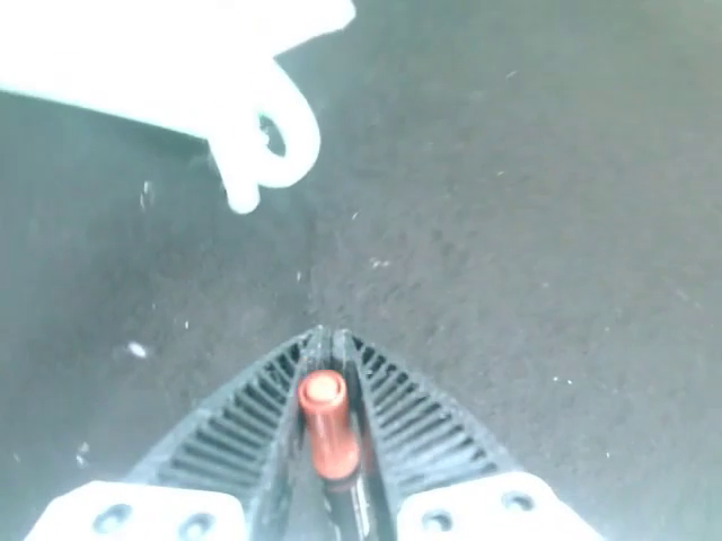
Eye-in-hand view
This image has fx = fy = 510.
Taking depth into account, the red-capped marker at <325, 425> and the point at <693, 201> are 24 centimeters apart.
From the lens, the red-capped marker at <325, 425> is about 11 centimeters away.
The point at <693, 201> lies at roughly 26 centimeters from the camera.
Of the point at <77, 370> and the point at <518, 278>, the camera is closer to the point at <77, 370>.
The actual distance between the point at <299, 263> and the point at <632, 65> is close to 20 centimeters.
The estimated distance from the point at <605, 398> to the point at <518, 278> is 7 centimeters.
